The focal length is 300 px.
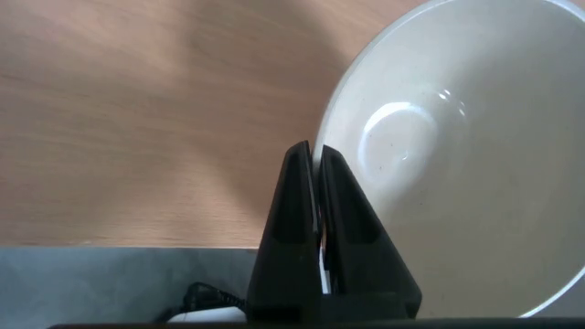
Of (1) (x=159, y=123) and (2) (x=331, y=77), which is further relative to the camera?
(2) (x=331, y=77)

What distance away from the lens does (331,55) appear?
0.733 feet

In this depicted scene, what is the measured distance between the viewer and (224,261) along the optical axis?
91.2 cm

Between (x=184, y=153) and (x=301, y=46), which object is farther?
(x=301, y=46)

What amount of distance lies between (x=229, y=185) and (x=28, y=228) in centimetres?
8.3

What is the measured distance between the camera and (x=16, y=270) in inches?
26.34

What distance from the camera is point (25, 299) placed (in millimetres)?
670

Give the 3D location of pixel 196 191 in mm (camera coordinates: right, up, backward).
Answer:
(-48, -12, -150)

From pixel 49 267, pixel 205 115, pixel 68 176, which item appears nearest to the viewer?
pixel 68 176

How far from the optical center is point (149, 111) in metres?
0.146

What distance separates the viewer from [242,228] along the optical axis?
159 mm

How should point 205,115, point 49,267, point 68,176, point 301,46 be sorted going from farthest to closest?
point 49,267 > point 301,46 > point 205,115 > point 68,176

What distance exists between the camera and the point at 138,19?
0.153m

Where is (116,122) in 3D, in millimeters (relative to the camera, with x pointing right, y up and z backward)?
(-81, 21, -137)

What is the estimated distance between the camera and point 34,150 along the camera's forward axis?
119 mm

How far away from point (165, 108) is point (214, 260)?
32.54 inches

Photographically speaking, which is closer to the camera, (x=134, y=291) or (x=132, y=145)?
(x=132, y=145)

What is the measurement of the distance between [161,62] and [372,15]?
0.641 ft

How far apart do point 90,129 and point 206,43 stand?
7.9cm

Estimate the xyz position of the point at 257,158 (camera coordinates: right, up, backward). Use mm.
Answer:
(-19, 5, -172)

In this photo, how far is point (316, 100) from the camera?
0.677 ft

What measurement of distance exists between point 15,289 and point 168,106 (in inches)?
32.10

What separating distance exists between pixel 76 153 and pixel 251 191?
3.24 inches
